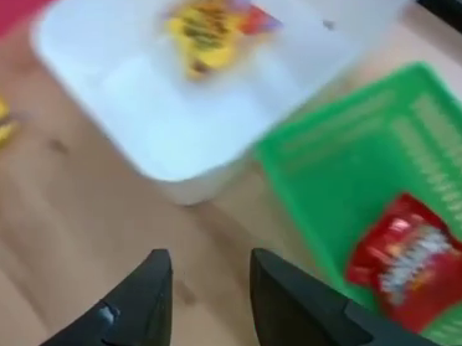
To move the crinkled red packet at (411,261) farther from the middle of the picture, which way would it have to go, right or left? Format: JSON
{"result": "right"}

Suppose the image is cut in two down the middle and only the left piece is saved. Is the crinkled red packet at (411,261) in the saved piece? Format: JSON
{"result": "no"}

